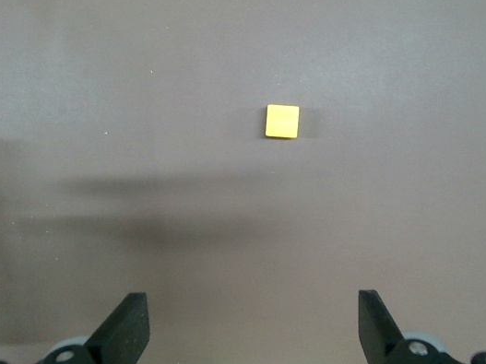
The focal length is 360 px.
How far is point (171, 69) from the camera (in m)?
0.602
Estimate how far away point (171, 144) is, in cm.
61.9
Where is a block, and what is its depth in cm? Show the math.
Pixel: (283, 121)
Edges: (265, 120), (298, 122)
Apparent size = sqrt((298 - 265)^2 + (122 - 120)^2) = 33 px
True size: about 5.3 cm
Depth = focal length * true size / apparent size = 360 * 5.3 / 33 = 57.8 cm
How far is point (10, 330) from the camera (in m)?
0.673
